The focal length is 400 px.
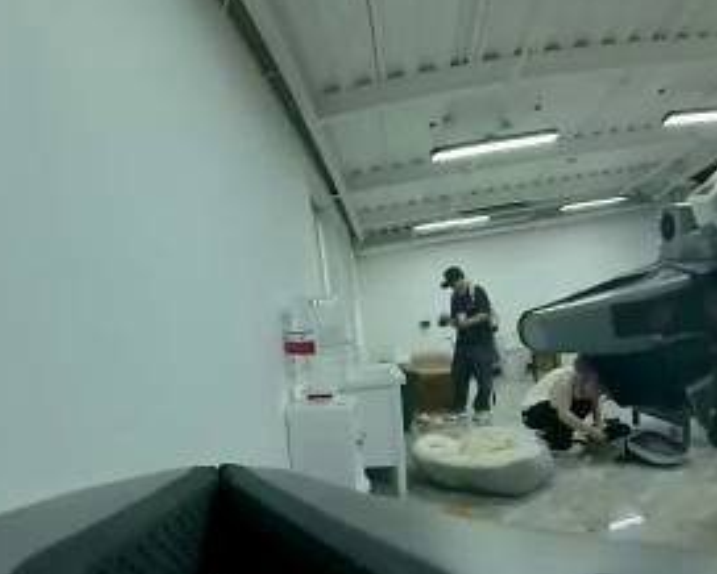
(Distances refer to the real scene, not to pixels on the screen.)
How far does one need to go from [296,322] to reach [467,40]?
2536 millimetres

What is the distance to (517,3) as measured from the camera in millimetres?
2523

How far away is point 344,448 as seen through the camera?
1764mm

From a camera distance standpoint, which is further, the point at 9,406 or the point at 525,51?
the point at 525,51

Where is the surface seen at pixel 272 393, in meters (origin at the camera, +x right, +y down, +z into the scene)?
(-0.331, 0.438, 1.574)

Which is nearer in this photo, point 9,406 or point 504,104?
point 9,406

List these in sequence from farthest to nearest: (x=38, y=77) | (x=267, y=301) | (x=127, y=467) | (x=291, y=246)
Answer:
1. (x=291, y=246)
2. (x=267, y=301)
3. (x=127, y=467)
4. (x=38, y=77)

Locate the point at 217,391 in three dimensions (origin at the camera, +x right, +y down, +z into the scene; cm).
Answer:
(-38.8, 30.4, 106.9)

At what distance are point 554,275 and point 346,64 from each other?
434.8 cm

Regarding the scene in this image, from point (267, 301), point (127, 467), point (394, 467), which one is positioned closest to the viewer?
point (127, 467)

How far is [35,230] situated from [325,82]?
299.9cm

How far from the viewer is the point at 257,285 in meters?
1.564

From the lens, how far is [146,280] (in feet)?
2.583

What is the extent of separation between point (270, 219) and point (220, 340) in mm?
879

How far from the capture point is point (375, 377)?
117.86 inches

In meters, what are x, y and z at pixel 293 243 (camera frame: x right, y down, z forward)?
(-0.362, -0.251, 2.276)

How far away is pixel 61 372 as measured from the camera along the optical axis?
498 millimetres

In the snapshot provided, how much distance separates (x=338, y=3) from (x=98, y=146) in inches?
86.61

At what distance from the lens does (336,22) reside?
2386 mm

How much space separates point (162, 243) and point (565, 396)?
9.862 ft

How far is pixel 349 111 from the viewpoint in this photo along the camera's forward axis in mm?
3175

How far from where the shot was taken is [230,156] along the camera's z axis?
4.757ft

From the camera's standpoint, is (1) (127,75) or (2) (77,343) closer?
(2) (77,343)
